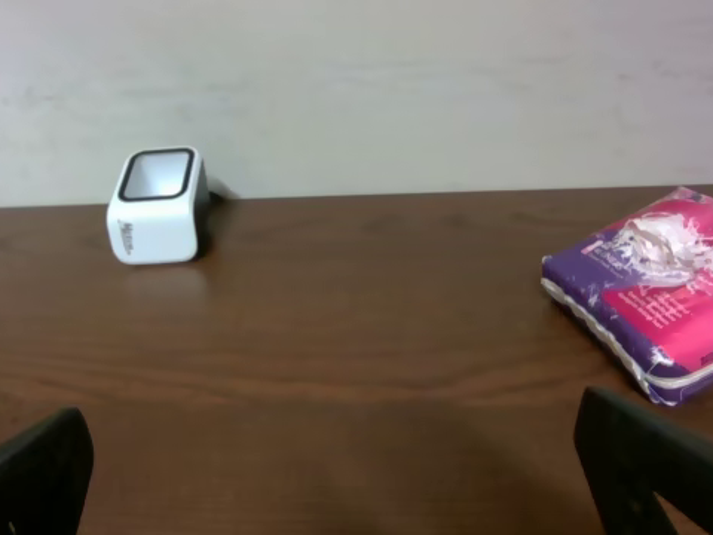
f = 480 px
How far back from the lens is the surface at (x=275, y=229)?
roughly 54 cm

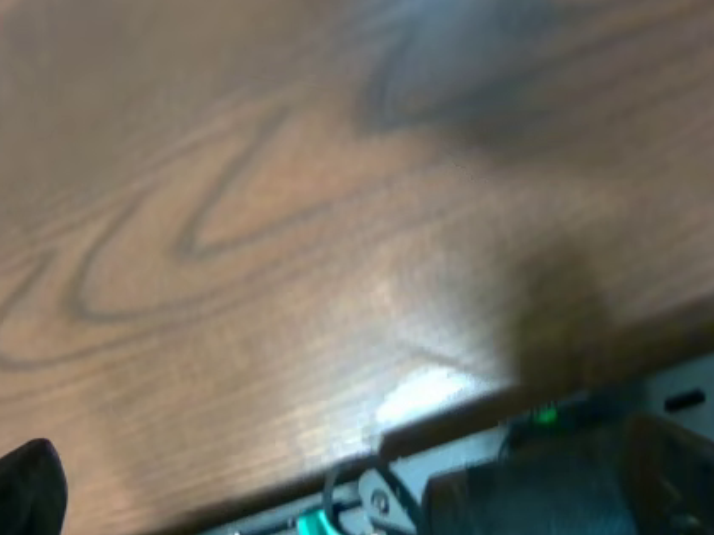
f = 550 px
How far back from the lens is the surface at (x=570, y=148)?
roughly 28 cm

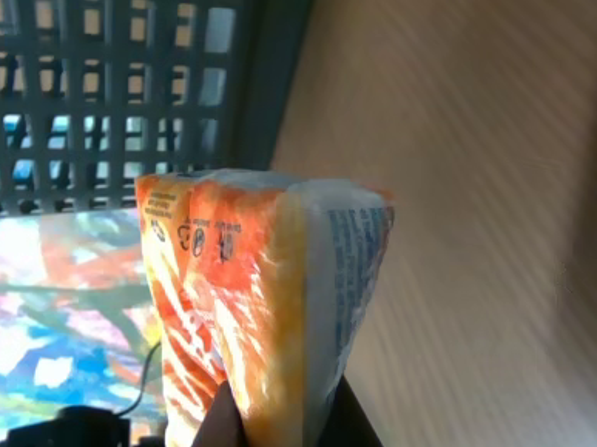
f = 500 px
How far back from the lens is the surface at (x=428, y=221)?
roughly 18 cm

